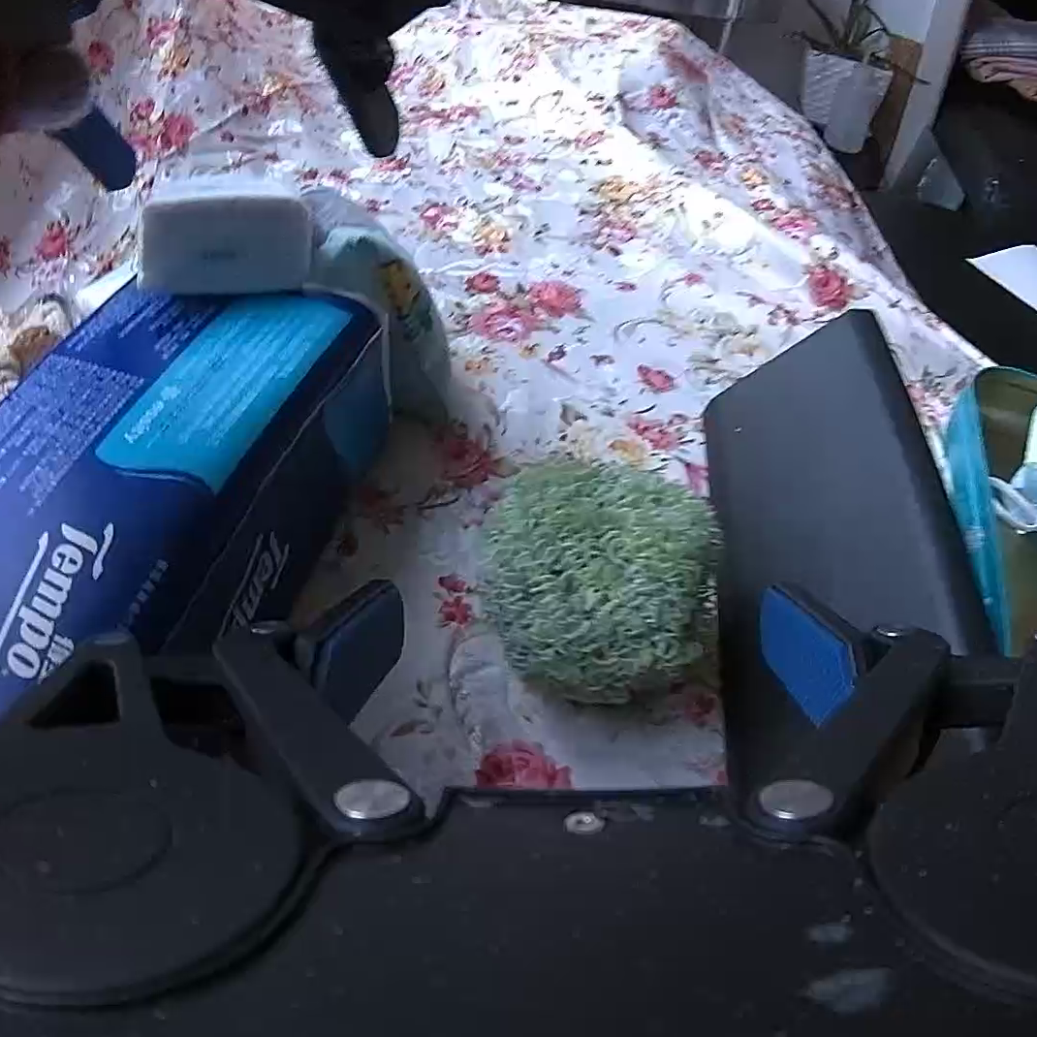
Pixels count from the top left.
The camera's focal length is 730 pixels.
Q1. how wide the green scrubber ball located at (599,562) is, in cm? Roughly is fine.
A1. 5 cm.

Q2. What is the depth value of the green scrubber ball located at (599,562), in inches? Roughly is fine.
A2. 6 in.

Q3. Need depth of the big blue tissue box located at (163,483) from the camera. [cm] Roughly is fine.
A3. 14 cm.

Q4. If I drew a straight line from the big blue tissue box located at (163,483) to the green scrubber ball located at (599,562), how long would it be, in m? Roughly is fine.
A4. 0.10 m.

